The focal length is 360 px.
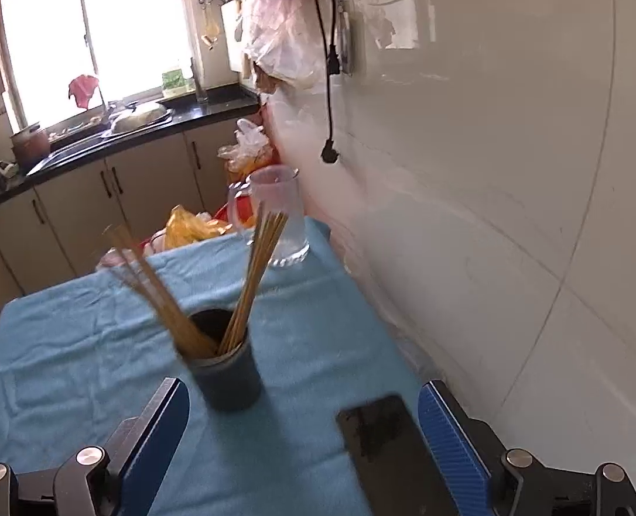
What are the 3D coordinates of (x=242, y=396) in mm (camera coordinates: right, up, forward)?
(-82, -152, 367)

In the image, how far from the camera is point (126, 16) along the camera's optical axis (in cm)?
143.8

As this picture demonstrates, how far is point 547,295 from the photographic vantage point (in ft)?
1.04

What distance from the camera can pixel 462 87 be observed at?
353mm

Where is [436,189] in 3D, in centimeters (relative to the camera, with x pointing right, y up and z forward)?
(16.3, 9.6, 47.1)

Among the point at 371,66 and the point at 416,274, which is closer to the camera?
the point at 371,66

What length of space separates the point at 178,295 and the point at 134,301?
0.273ft

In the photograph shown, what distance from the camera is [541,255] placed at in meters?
0.32

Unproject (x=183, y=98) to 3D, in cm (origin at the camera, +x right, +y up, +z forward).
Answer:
(-72.7, 89.7, 175.3)

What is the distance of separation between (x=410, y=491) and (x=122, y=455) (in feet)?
1.00

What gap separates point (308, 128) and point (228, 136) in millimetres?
666

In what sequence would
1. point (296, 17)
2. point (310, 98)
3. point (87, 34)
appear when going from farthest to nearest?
point (87, 34)
point (310, 98)
point (296, 17)

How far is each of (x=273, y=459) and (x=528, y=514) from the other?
1.073 ft

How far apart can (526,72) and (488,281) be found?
9.87 inches

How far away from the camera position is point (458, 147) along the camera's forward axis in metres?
0.40

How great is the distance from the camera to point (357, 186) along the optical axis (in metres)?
0.73

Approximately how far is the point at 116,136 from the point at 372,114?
4.309 ft

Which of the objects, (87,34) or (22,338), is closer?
(22,338)

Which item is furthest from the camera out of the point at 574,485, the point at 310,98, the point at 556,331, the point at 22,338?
the point at 310,98

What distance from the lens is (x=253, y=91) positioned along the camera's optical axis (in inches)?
58.55

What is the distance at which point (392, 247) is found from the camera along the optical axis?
0.65 meters

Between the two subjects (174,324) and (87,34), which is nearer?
(174,324)

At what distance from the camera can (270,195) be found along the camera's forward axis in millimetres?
532
